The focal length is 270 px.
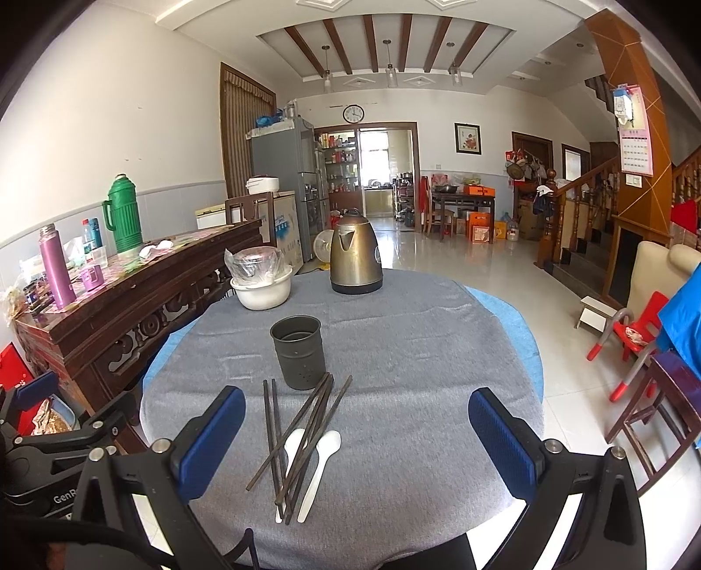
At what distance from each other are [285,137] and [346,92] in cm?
193.3

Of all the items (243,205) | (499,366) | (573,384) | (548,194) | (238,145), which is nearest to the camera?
(499,366)

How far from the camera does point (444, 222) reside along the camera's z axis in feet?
12.225

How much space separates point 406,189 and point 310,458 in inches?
181.13

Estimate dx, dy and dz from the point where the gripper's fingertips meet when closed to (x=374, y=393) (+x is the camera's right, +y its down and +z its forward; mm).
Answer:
(30, 91, 267)

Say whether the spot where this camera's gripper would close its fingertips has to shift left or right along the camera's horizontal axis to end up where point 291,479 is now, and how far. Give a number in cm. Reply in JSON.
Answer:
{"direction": "left", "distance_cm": 7.1}

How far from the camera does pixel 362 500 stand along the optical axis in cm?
23.3

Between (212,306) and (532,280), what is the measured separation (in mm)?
2658

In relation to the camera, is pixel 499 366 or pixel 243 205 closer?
pixel 499 366

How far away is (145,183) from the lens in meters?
1.250

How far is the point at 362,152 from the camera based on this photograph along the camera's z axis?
13.221 feet

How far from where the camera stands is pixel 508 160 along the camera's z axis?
3.462 m

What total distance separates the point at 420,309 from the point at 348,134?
168.88 inches

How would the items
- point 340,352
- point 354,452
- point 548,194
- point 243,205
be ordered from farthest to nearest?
point 548,194 > point 243,205 > point 340,352 > point 354,452

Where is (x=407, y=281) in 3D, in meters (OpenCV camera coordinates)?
(0.164, -0.087, 0.819)

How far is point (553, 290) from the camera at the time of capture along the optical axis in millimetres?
1972

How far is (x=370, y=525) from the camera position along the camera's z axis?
204mm

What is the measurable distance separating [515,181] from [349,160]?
2826mm

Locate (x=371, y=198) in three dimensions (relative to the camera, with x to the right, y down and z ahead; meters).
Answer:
(0.303, -1.954, 4.447)

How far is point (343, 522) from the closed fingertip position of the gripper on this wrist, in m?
0.196

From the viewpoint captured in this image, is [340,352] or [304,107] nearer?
[340,352]

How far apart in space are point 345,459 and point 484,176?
15.376ft

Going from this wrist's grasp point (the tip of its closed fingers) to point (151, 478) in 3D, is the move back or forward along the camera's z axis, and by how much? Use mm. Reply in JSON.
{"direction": "back", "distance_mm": 75}

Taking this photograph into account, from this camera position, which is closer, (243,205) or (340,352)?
(340,352)

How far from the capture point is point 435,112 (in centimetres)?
336.1

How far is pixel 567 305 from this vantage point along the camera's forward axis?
169.5cm

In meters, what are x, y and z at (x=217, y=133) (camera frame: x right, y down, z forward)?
(-1.322, -1.711, 1.946)
